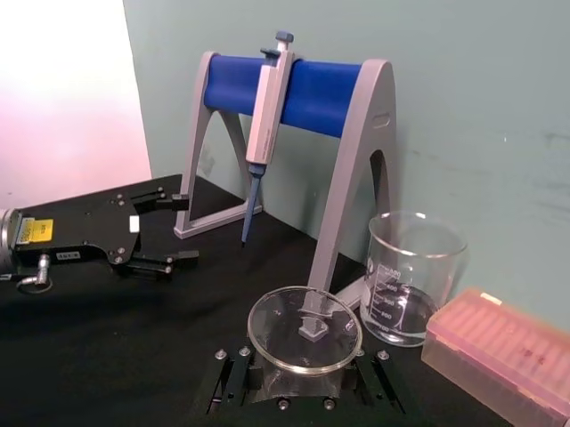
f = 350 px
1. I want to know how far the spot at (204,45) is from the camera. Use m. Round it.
It's about 0.66 meters away.
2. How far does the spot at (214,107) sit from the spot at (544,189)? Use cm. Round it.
I get 40 centimeters.
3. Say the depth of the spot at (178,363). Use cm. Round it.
Looks like 34 centimeters.
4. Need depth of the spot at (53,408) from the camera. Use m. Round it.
0.30 meters from the camera.
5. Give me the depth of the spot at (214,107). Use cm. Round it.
Depth: 49 centimeters.
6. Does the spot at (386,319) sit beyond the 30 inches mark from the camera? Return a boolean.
False
